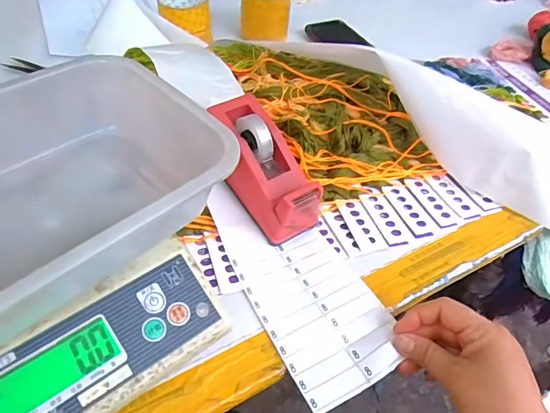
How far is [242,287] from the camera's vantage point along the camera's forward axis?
0.432 metres

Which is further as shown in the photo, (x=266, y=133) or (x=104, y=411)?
(x=266, y=133)

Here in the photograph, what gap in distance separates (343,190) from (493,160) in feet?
0.548

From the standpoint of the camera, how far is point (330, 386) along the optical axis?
1.200 feet

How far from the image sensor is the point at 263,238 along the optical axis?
1.535ft

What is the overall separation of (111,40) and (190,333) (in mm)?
477

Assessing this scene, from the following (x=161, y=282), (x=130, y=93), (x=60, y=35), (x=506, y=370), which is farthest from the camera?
(x=60, y=35)

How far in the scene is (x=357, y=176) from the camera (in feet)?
1.749

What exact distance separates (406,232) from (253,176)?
17.6cm

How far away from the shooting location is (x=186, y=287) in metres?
0.381

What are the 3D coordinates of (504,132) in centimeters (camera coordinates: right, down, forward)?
(24.5, -7.9, 48.3)

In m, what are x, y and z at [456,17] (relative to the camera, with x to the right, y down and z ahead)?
(0.375, -0.391, 0.936)

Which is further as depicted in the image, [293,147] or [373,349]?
[293,147]

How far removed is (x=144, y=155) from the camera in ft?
1.440

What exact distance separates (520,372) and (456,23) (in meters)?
0.800

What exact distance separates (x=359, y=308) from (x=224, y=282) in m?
0.129

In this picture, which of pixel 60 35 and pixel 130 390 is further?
pixel 60 35

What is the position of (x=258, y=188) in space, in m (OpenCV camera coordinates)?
(-0.017, -0.018, 0.454)

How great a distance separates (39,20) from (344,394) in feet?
2.561

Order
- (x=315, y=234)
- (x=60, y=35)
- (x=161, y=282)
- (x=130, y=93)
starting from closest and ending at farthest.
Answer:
(x=161, y=282) < (x=130, y=93) < (x=315, y=234) < (x=60, y=35)

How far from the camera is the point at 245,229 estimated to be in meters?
0.467

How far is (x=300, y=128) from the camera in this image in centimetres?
52.4

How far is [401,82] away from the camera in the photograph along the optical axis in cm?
49.8
